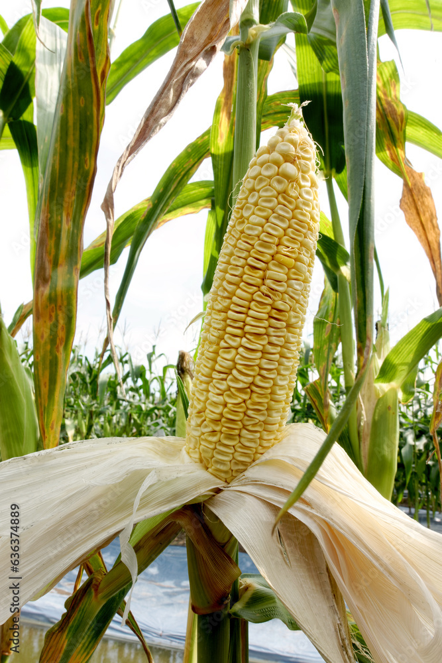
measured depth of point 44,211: 26 centimetres.
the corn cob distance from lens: 24 centimetres.
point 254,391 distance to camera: 24 centimetres.
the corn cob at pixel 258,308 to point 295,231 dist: 4 centimetres.
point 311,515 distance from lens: 22 centimetres.
